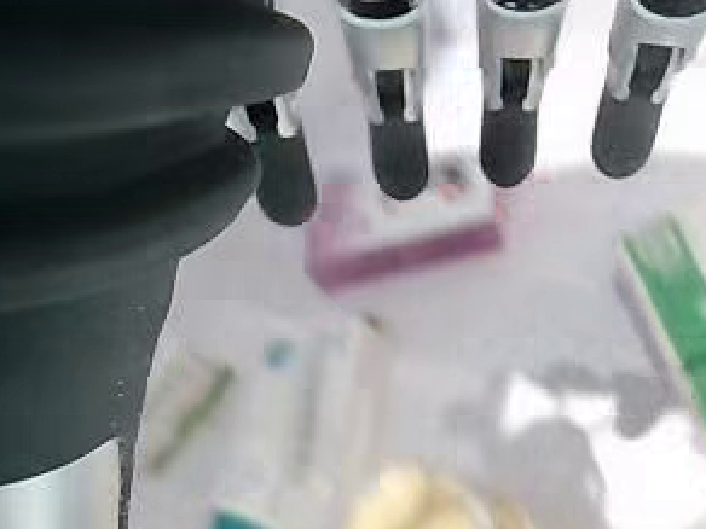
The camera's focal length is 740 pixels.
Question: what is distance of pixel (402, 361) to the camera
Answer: Relative to the camera, pixel (402, 361) sits at a depth of 34.5 centimetres.

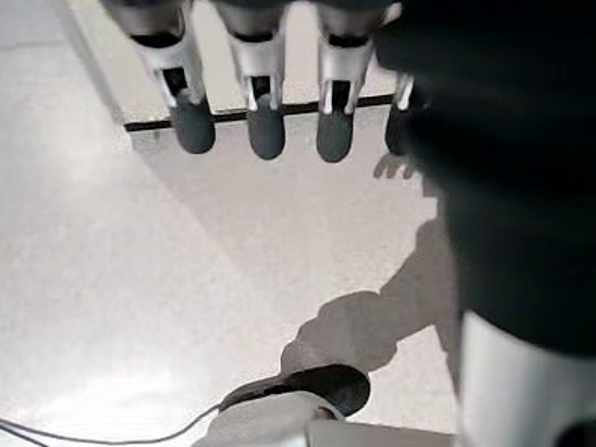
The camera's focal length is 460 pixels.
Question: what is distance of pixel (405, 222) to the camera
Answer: Relative to the camera, pixel (405, 222) sits at a depth of 70.8 centimetres.

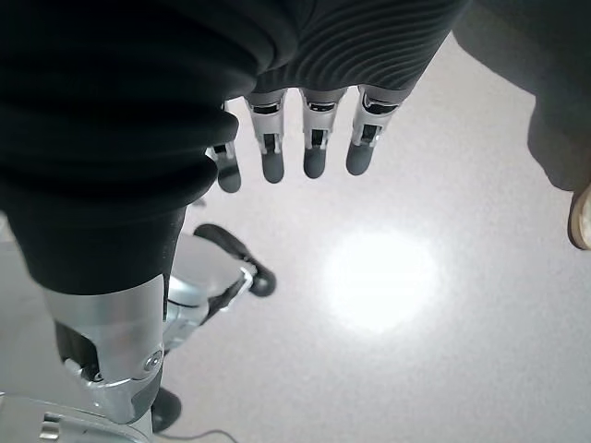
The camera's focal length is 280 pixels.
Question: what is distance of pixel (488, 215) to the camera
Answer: Relative to the camera, pixel (488, 215) sits at a depth of 61.2 centimetres.

